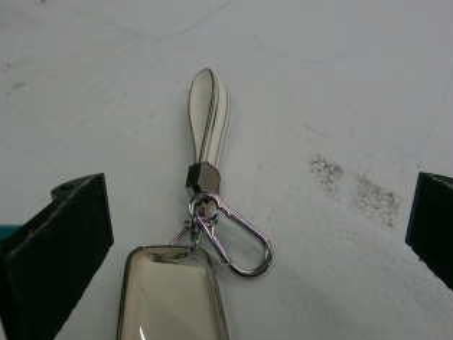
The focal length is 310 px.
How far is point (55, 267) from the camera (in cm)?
6.7
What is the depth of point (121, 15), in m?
0.29
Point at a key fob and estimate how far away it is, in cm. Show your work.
Pixel: (170, 313)
Endpoints: (121, 296), (220, 296)
Size in pixels = 220 - 121 = 99 px
Actual size ~ 3.8 cm
Distance = focal length * actual size / size in pixels = 310 * 3.8 / 99 = 11.9 cm
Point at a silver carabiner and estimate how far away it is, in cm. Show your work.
Pixel: (205, 222)
Endpoints: (189, 203), (266, 267)
Size in pixels = sqrt((266 - 189)**2 + (267 - 203)**2) = 100 px
Actual size ~ 4.5 cm
Distance = focal length * actual size / size in pixels = 310 * 4.5 / 100 = 13.9 cm
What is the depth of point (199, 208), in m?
0.15
